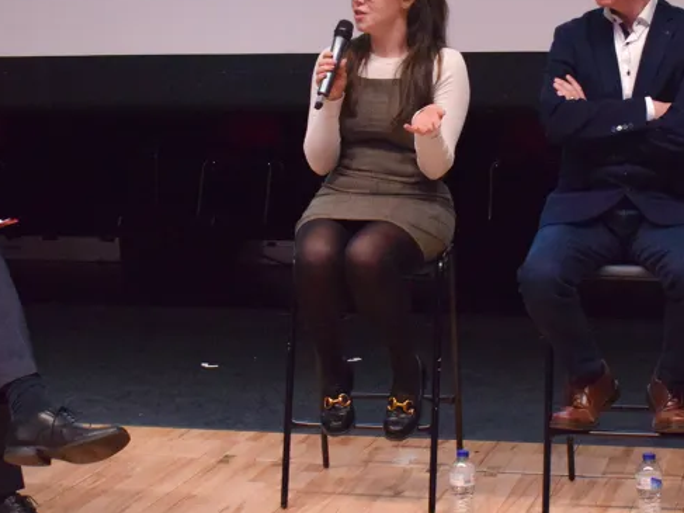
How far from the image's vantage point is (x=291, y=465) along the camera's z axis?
3.30 metres

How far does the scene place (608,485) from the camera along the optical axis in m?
3.06

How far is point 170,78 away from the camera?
187 inches

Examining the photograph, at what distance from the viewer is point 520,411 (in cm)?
382

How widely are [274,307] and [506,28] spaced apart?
2.09 metres

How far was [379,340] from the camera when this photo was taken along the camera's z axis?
4.86m

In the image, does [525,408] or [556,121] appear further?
[525,408]

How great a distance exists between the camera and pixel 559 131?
9.31ft

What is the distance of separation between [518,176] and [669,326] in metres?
2.55

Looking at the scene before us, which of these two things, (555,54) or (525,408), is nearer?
(555,54)

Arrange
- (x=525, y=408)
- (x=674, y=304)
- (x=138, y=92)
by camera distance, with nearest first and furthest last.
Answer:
(x=674, y=304) → (x=525, y=408) → (x=138, y=92)

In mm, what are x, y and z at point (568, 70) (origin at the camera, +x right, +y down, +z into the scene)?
(471, -386, 2931)

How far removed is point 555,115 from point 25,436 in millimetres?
1195

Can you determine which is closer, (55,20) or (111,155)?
(55,20)

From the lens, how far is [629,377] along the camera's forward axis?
4237 millimetres

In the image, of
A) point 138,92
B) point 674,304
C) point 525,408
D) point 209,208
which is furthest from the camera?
point 209,208

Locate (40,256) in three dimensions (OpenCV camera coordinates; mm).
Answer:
(-1281, -1, 6112)

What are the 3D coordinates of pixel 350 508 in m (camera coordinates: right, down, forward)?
(0.02, 0.52, 2.94)

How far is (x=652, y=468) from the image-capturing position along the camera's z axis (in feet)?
8.78

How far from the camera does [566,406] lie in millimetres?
2819

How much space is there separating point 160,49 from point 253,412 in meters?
1.02

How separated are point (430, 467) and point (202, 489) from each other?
504 mm

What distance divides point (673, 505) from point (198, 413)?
1.43 metres
